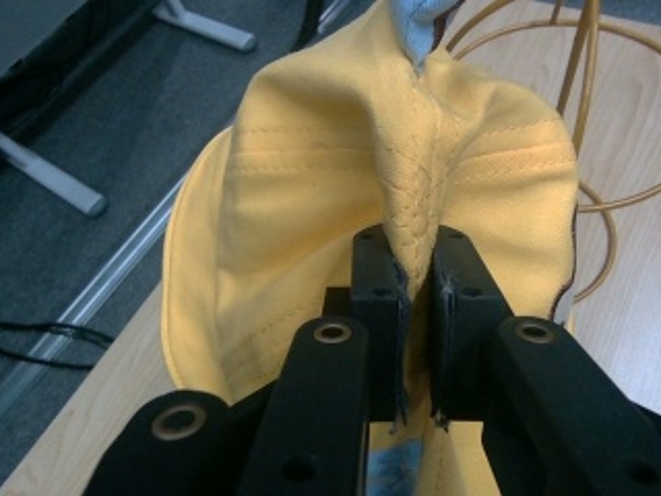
Input: Locate the cap and estimate the distance from the camera (feet).
Output: (341, 207), 0.4 feet
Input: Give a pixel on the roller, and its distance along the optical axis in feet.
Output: I can't answer that: there isn't a roller in the photo.
